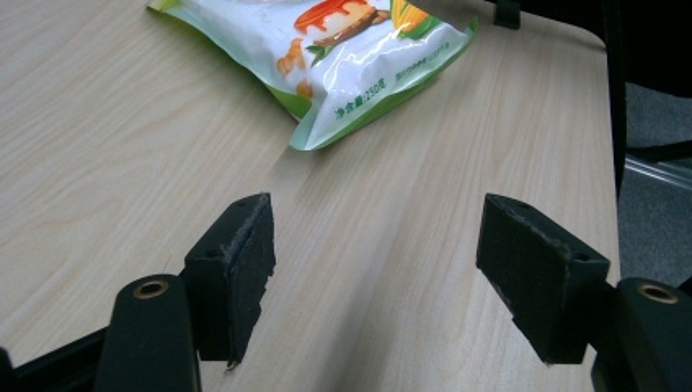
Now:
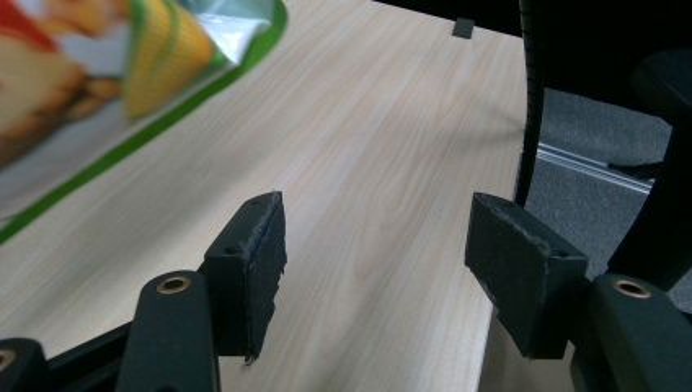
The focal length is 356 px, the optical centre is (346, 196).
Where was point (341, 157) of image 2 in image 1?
[366, 241]
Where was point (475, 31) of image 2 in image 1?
[523, 18]
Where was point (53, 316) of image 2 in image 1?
out of view
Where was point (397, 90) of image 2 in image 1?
[434, 115]
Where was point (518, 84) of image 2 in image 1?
[591, 100]
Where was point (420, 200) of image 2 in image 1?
[491, 319]
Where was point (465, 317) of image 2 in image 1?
out of view
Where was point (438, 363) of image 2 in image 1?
out of view
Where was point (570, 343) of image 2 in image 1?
on the gripper
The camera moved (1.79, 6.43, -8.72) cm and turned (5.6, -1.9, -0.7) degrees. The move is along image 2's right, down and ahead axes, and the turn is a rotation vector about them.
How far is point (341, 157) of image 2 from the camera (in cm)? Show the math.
Match in image 1: (366, 241)
Lens distortion: small
Corrected for the turn = (366, 241) rotated by (-5.6, 1.9, 0.7) degrees = (378, 277)
Parallax in y = 277 - 157 = 120 px
Pixels from centre = 277 - 196 = 81 px
Depth = (focal length * move down - pixels from centre * move ahead) / parallax = (356 * 6.43 - 81 * (-8.72)) / 120 = (2289.08 - (-706.32)) / 120 = 2995.4 / 120 = 25.0 cm
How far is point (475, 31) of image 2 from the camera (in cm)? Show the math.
Match in image 1: (523, 18)
Lens distortion: small
Corrected for the turn = (523, 18) rotated by (-5.6, 1.9, 0.7) degrees = (532, 59)
Parallax in x = 532 - 475 = 57 px
Pixels from centre = 532 - 346 = 186 px
Depth = (focal length * move right - pixels from centre * move ahead) / parallax = (356 * 1.79 - 186 * (-8.72)) / 57 = (637.24 - (-1621.92)) / 57 = 2259.16 / 57 = 39.6 cm
